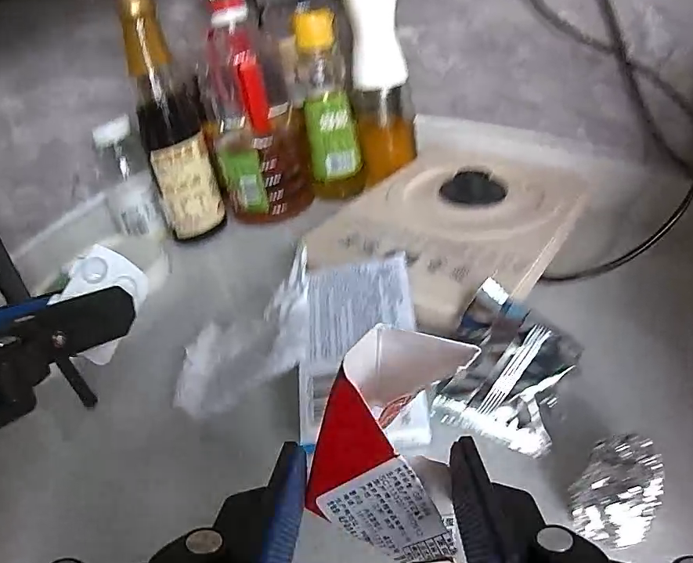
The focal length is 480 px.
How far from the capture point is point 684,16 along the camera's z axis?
0.864 ft

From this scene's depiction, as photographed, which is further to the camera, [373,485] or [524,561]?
[373,485]

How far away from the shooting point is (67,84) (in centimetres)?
40.3

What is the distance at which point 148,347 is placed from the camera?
34.0 centimetres

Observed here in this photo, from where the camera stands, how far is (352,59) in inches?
16.41

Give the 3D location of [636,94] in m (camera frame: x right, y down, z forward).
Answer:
(0.239, -0.165, 0.330)

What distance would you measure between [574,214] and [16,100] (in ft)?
1.699

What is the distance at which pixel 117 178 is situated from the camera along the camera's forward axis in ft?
1.447

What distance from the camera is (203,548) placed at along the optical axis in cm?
7.2

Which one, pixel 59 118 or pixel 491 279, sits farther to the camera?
pixel 59 118

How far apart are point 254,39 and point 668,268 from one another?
39.1 centimetres

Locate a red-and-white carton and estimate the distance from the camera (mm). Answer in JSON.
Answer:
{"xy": [376, 456], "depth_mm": 107}

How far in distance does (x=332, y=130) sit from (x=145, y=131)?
17.4cm

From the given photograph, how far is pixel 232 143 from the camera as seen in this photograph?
1.376ft

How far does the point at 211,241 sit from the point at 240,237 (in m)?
0.030

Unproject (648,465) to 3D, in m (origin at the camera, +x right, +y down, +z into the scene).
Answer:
(0.123, 0.073, 0.157)

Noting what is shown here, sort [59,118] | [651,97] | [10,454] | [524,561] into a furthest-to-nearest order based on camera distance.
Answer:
1. [59,118]
2. [651,97]
3. [10,454]
4. [524,561]

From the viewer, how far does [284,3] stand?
0.475m
